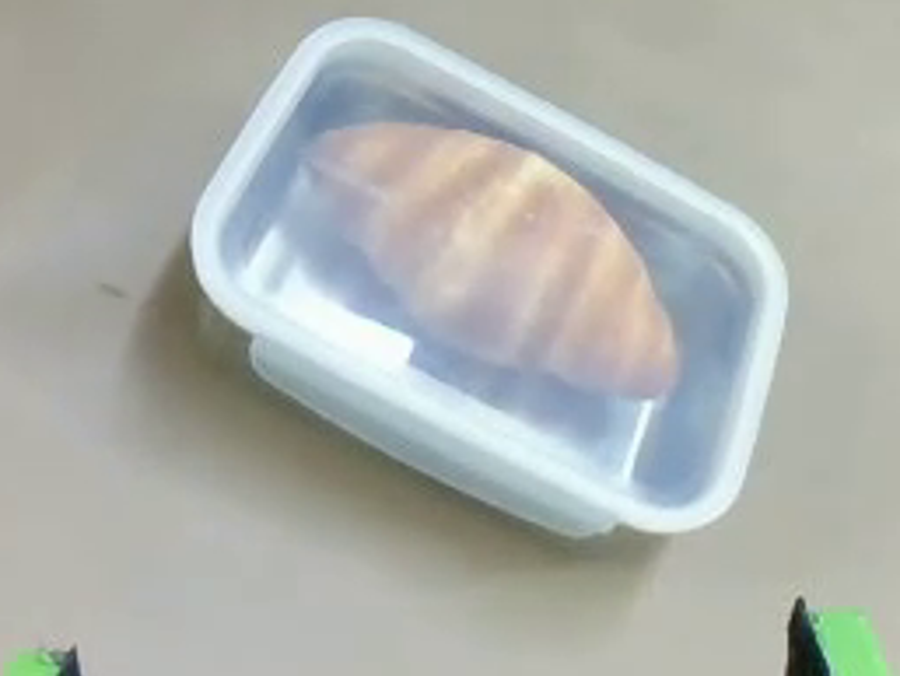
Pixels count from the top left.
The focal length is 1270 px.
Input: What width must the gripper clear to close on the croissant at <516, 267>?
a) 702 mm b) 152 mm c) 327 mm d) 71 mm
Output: d
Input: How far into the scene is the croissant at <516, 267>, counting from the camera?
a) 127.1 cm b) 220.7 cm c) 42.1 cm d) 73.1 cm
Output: c
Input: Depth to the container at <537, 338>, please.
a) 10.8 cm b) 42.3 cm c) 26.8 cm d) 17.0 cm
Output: b
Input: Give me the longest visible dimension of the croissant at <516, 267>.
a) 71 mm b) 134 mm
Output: b
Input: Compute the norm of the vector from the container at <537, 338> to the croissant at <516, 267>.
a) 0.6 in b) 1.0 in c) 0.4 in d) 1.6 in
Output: b
